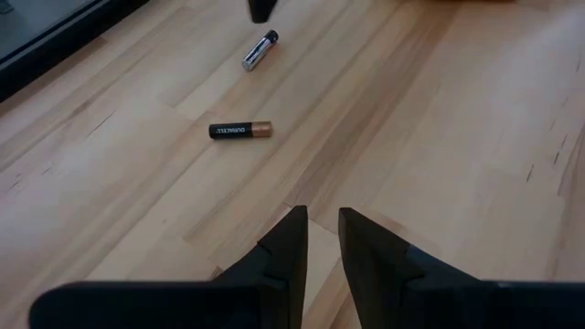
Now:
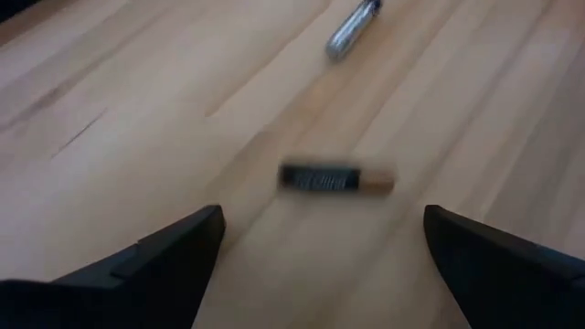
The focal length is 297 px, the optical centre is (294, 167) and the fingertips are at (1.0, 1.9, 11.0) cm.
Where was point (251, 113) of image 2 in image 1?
[199, 104]
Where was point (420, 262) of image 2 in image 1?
[282, 174]
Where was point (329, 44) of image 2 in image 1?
[243, 60]
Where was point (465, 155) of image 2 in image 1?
[313, 118]
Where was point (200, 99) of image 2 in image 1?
[170, 99]
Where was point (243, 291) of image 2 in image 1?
[184, 197]
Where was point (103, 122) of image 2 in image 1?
[114, 117]
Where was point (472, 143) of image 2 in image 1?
[317, 112]
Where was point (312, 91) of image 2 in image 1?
[234, 88]
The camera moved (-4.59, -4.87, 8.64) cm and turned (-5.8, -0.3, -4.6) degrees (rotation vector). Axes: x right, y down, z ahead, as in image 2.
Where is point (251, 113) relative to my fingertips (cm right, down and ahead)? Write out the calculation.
In image 1: (199, 104)
Lens distortion: small
Without the rotation = (199, 104) rotated by (5.8, 0.3, 4.6) degrees = (205, 64)
Disparity in y = 64 - 113 = -49 px
Pixels from centre = 64 - 167 = -103 px
Depth = (focal length * move down - pixels from centre * move ahead) / disparity = (297 * (-4.87) - (-103) * 8.64) / (-49) = (-1446.39 - (-889.92)) / (-49) = -556.47 / (-49) = 11.4 cm
Right of the camera = (x - centre x) * depth / focal length = (251 - 294) * 11.4 / 297 = -1.7 cm
Down from the camera = (y - centre y) * depth / focal length = (113 - 167) * 11.4 / 297 = -2.1 cm
Offset = (right, down, depth) - fingertips = (-1.7, -2.1, 11.4) - (1.0, 1.9, 11.0) = (-2.7, -4.0, 0.4) cm
If I closed now, would that point be between the fingertips? no
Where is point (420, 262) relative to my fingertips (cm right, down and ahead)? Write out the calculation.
In image 1: (282, 174)
Lens distortion: small
Without the rotation = (282, 174) rotated by (5.8, 0.3, 4.6) degrees = (284, 143)
Disparity in x = 284 - 420 = -136 px
Pixels from centre = 284 - 294 = -10 px
Depth = (focal length * move right - pixels from centre * move ahead) / disparity = (297 * (-4.59) - (-10) * 8.64) / (-136) = (-1363.23 - (-86.4)) / (-136) = -1276.83 / (-136) = 9.4 cm
Right of the camera = (x - centre x) * depth / focal length = (420 - 294) * 9.4 / 297 = 4.0 cm
Down from the camera = (y - centre y) * depth / focal length = (262 - 167) * 9.4 / 297 = 3.0 cm
Offset = (right, down, depth) - fingertips = (4.0, 3.0, 9.4) - (1.0, 1.9, 11.0) = (3.0, 1.1, -1.6) cm
If I closed now, would that point be between the fingertips? maybe
